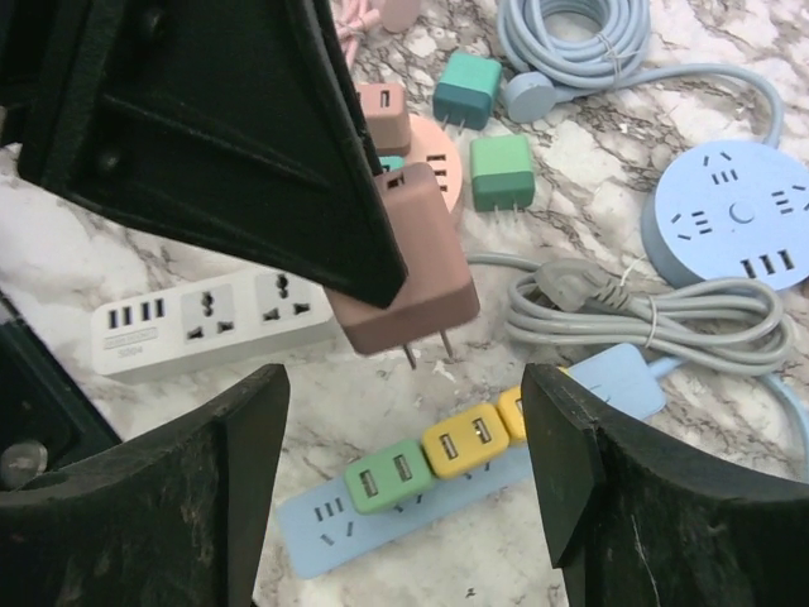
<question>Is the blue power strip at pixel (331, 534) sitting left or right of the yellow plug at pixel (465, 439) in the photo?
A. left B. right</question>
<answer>A</answer>
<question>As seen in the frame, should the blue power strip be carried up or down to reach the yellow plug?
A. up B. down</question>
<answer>A</answer>
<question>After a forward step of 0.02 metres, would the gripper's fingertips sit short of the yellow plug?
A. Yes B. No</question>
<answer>A</answer>
